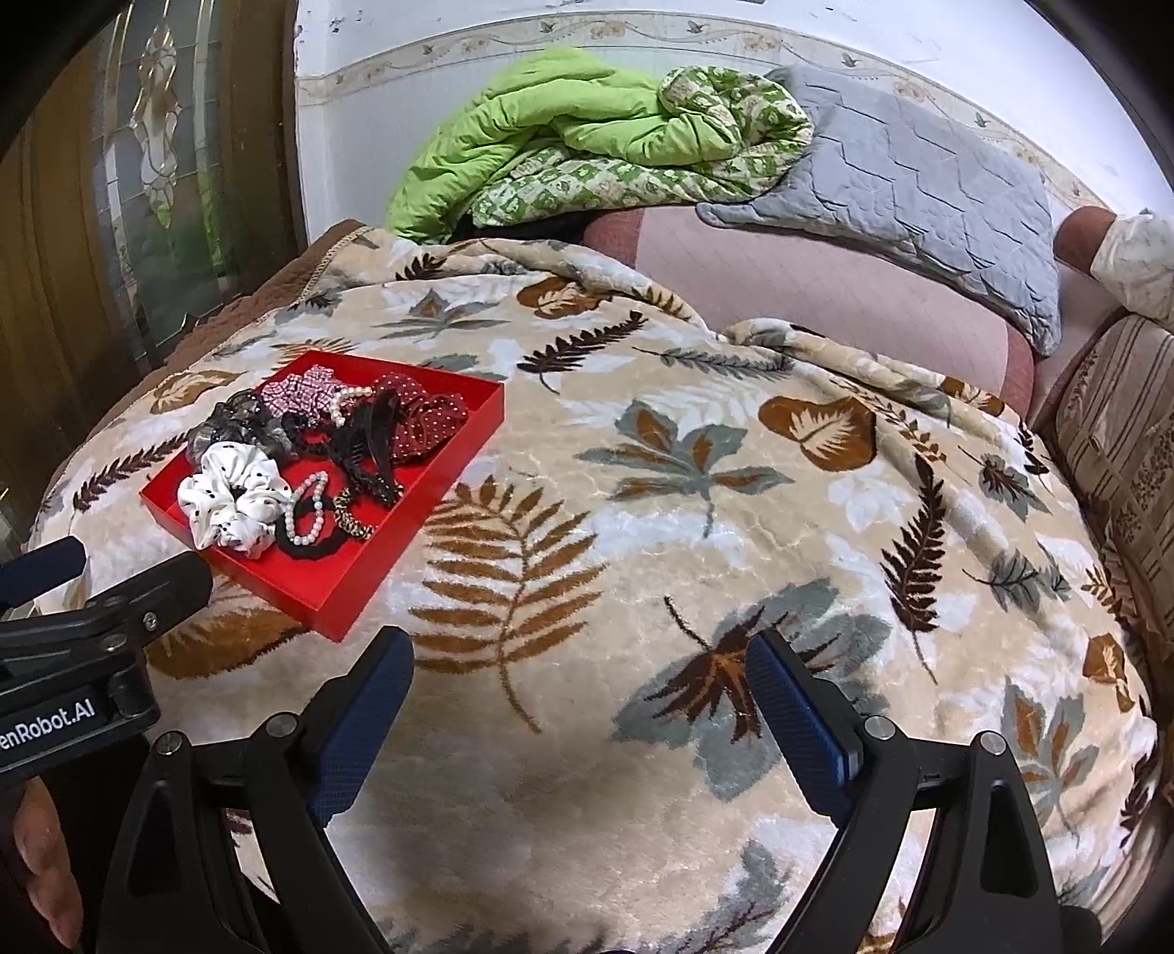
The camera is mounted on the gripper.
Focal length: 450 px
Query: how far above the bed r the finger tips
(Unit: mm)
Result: 97 millimetres
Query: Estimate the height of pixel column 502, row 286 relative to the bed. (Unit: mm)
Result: 19 millimetres
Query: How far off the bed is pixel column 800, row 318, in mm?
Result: 41 millimetres
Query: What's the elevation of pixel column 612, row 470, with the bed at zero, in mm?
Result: 0 millimetres
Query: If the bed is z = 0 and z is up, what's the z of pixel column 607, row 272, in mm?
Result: 49 millimetres
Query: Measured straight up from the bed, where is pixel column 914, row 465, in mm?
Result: 22 millimetres
